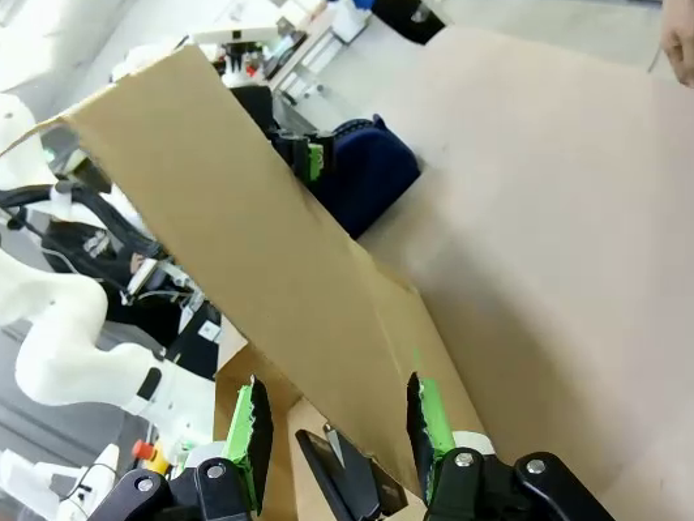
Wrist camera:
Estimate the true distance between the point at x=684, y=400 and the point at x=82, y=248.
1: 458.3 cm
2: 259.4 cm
2
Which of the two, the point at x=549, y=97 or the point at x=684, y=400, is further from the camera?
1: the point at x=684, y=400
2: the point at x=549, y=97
2
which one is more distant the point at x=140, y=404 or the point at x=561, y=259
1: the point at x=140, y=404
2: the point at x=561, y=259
1
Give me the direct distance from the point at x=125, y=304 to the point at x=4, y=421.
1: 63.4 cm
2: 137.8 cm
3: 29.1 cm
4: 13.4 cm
2
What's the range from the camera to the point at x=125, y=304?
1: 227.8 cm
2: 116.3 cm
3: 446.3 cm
1
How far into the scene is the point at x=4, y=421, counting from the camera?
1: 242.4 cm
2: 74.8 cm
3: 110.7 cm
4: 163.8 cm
1
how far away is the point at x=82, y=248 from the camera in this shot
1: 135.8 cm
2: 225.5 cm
2
